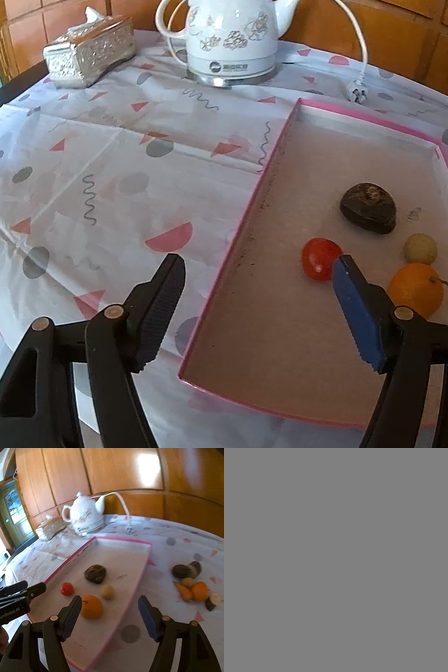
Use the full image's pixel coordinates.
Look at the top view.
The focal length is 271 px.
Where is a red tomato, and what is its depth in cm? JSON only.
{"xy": [319, 260], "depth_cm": 16.0}
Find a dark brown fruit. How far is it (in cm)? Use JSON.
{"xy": [368, 208], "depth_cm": 19.1}
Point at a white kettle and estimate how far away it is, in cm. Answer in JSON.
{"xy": [234, 28], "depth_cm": 32.2}
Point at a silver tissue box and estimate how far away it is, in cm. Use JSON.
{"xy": [88, 55], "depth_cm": 36.3}
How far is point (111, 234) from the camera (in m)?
0.187
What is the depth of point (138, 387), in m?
0.112
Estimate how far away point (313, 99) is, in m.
0.303
